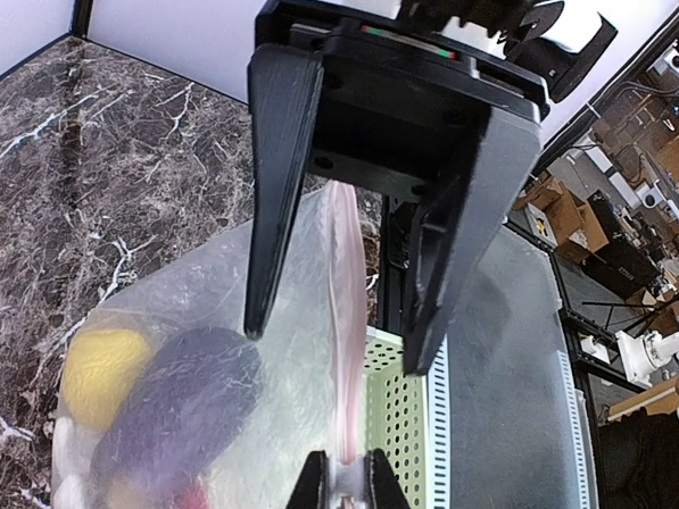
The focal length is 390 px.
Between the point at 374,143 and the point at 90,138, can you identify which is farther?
the point at 90,138

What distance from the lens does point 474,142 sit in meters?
0.106

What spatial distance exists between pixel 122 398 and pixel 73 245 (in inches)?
10.13

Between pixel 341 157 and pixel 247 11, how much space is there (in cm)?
62.5

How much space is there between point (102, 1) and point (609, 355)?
1.429 meters

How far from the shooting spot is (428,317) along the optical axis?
0.104 metres

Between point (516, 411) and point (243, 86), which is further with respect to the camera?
point (243, 86)

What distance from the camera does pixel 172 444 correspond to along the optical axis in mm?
186

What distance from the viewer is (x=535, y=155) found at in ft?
0.338

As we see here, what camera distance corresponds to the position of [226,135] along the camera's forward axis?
23.69 inches

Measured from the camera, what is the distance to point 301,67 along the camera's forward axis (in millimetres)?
97

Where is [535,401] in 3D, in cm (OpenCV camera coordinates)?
(34.8, 26.0, 60.0)

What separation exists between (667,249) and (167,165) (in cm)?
487.1

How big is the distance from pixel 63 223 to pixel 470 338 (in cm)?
61.1

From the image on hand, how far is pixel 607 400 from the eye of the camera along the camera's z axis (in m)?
2.124

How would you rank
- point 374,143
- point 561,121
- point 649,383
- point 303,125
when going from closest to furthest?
point 303,125 → point 374,143 → point 561,121 → point 649,383

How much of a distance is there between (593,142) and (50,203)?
3.136 ft

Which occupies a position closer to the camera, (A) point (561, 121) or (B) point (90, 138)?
(B) point (90, 138)

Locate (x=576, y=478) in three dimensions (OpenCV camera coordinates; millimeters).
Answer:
(432, 407, 538)

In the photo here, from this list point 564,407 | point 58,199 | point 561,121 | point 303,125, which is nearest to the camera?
point 303,125

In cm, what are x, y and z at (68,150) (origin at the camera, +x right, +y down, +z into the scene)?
(-36.9, -14.3, 43.1)

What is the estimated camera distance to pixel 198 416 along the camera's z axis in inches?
7.84

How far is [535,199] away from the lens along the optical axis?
319.6 centimetres
